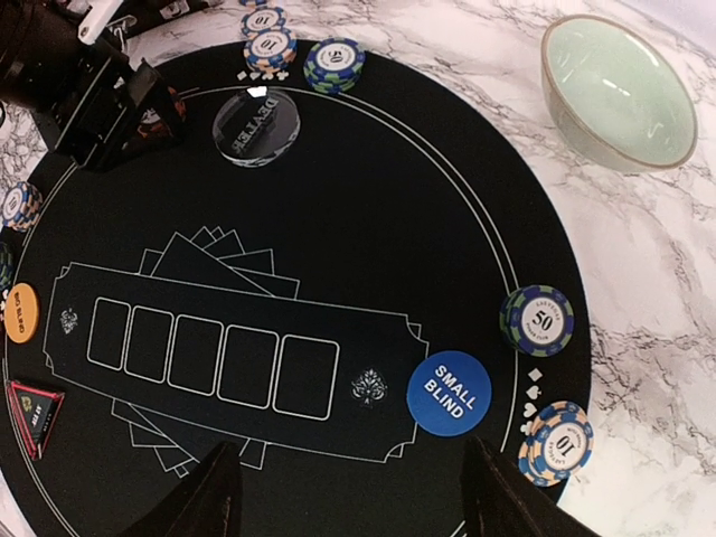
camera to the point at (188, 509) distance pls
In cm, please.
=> ~6.1 cm.
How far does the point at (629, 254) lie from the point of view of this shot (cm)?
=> ~21.7 cm.
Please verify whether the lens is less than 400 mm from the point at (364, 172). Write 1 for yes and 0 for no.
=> 1
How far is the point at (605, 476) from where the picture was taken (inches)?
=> ~7.4 in.
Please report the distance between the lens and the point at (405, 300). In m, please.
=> ~0.219 m.
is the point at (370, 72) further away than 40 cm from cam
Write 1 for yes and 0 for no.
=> 0
